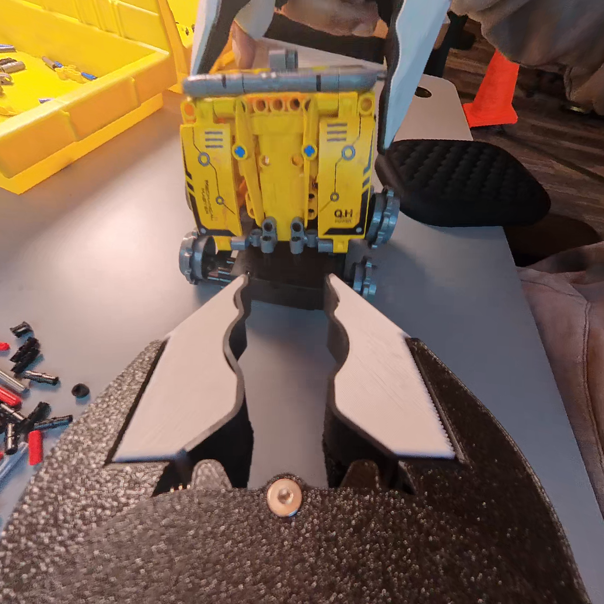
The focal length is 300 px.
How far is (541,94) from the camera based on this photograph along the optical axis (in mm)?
2661

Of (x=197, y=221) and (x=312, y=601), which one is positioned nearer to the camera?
(x=312, y=601)

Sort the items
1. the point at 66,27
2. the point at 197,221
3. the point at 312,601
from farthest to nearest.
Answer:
the point at 66,27 → the point at 197,221 → the point at 312,601

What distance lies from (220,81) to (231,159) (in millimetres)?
30

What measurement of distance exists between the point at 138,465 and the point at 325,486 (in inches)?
4.98

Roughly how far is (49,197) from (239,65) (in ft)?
0.60

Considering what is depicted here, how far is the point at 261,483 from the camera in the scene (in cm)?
15.3

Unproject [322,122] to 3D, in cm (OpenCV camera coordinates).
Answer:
(0.9, -7.9, 13.4)

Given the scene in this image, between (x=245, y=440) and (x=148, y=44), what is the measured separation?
0.39 m

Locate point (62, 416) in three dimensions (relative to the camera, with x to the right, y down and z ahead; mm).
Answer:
(-130, 62, 155)

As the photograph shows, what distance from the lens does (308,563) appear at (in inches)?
1.71

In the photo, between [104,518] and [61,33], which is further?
[61,33]

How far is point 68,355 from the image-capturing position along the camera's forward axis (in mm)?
173

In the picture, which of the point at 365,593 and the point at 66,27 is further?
the point at 66,27

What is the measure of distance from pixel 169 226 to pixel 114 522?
0.760 ft

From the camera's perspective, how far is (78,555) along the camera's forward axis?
44mm

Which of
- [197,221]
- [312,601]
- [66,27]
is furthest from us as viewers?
[66,27]

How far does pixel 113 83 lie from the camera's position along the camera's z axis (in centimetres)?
25.2

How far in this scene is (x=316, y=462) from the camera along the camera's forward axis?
16.3 centimetres

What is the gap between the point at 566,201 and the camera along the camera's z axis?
5.753 ft

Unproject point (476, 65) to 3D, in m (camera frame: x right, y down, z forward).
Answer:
(1.592, -2.160, 2.837)

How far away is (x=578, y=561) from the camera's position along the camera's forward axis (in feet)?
0.51

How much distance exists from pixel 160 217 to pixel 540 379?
0.32 metres
